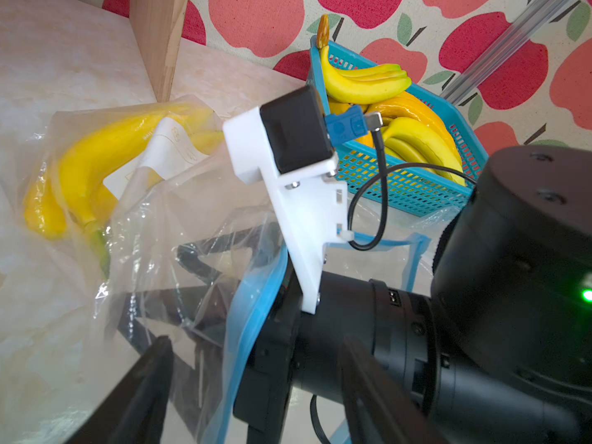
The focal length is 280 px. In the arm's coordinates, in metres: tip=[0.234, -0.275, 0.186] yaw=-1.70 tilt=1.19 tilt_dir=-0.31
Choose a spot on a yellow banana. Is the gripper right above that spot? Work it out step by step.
Yellow banana: at (405, 129)
Where the gripper would land: (243, 355)
Error right in the picture: about 0.295 m
Error up in the picture: about 0.333 m
Picture right, in the arm's axes = (cos(yaw), sin(yaw)) = (cos(-1.70), sin(-1.70)) = (-0.129, -0.992)
Picture up, in the arm's axes = (-sin(yaw), cos(yaw)) = (0.992, -0.129)
Move = error right * picture right + error up * picture up = 0.295 * (-0.129, -0.992) + 0.333 * (0.992, -0.129) = (0.292, -0.336) m
Goal = tip + move = (0.234, -0.275) + (0.292, -0.336) = (0.526, -0.611) m
Distance to move = sqrt(0.292^2 + (-0.336)^2) = 0.445 m
Lined up (within 0.02 m)? 0.445 >= 0.02, so no
